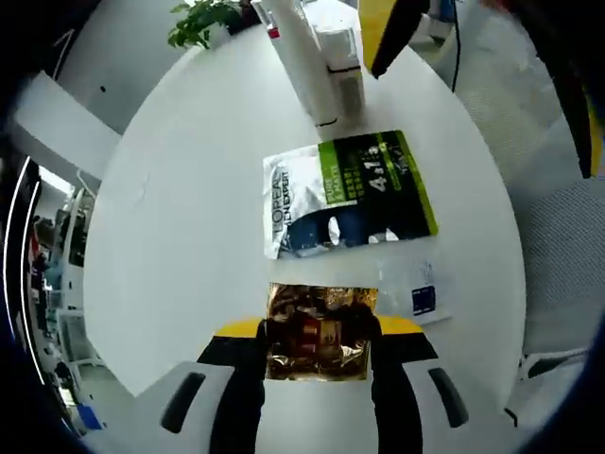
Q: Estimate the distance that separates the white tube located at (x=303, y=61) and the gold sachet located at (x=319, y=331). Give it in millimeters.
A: 177
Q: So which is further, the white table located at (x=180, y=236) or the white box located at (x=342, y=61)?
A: white table
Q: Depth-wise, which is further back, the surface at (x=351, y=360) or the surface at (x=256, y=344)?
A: surface at (x=351, y=360)
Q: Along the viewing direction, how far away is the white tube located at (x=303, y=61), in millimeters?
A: 108
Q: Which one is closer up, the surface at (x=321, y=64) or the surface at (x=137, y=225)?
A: surface at (x=321, y=64)
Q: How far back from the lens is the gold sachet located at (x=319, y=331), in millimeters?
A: 102
